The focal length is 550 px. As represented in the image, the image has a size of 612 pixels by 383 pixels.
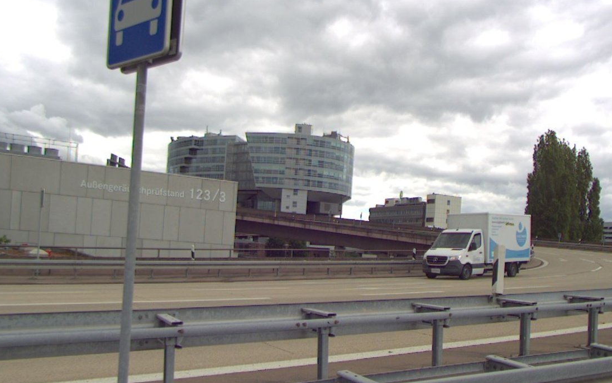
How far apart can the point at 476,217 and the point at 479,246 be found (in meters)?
1.73

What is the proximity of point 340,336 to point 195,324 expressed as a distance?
3590 millimetres

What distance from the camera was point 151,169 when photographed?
7058 centimetres

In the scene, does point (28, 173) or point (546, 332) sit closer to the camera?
point (546, 332)

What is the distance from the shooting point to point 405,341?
6863 millimetres

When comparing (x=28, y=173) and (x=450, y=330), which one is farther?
(x=28, y=173)

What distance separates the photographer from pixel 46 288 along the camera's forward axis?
13.9 m

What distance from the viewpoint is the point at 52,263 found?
18.4m

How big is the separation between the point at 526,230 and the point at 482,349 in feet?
78.5

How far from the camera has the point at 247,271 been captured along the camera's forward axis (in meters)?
22.2

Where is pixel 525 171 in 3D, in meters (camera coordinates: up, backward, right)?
(2.59, -79.89, 31.51)

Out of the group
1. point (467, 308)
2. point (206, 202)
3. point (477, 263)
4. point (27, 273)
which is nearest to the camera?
point (467, 308)

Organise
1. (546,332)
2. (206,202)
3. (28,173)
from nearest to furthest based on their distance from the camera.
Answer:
(546,332), (28,173), (206,202)

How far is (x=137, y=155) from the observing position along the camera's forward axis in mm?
3335

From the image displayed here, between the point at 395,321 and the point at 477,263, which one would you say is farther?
the point at 477,263

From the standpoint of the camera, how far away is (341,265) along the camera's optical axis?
26320 millimetres

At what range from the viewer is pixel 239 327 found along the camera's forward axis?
4.59 m

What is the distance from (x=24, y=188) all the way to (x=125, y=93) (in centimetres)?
6829

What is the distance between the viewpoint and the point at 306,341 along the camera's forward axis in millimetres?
6844

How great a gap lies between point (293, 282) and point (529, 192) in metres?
67.6

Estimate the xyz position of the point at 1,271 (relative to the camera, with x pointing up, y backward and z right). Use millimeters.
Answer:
(-2659, -18784, -10550)

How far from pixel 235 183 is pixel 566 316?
222 ft

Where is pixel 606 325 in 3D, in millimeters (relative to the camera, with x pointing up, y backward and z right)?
(-1905, -8014, 4442)
